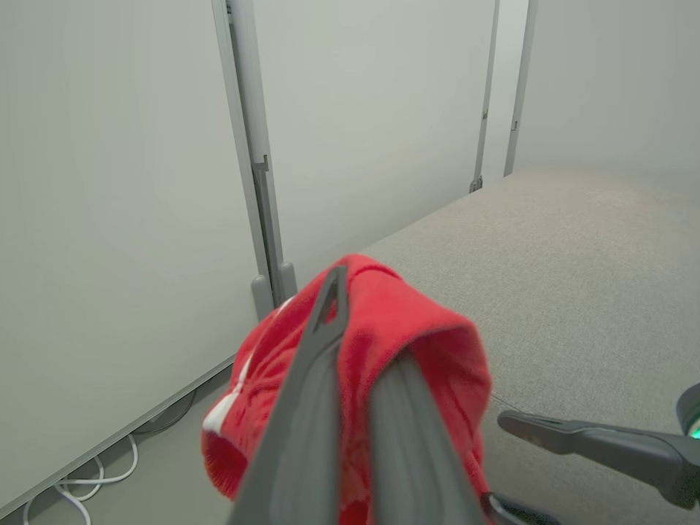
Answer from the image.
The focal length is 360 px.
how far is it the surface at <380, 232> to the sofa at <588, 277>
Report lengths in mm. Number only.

674

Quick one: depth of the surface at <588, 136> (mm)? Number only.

1207

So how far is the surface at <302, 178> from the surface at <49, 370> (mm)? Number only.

571

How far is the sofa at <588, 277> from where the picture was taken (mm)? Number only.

502

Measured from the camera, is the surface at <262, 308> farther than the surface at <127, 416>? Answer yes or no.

Yes

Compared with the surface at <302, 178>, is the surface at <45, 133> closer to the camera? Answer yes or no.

Yes

